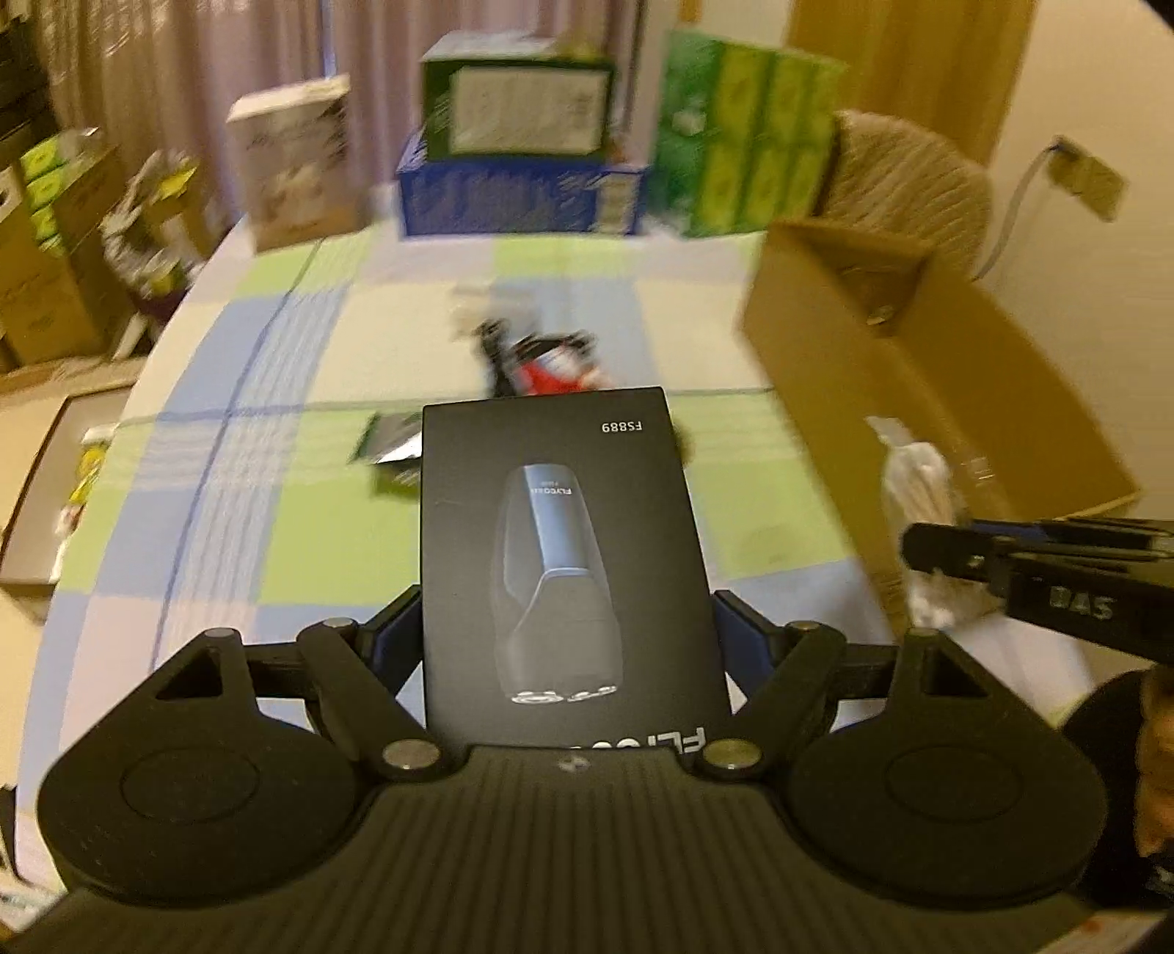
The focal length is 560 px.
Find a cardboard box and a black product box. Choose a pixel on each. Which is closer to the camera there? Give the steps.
Cardboard box: pixel (862, 326), depth ≈ 31.9 cm
Black product box: pixel (569, 614), depth ≈ 13.5 cm
Depths: 13.5 < 31.9
Closer to the camera: black product box
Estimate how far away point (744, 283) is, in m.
0.57
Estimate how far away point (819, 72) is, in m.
0.51
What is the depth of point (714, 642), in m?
0.13
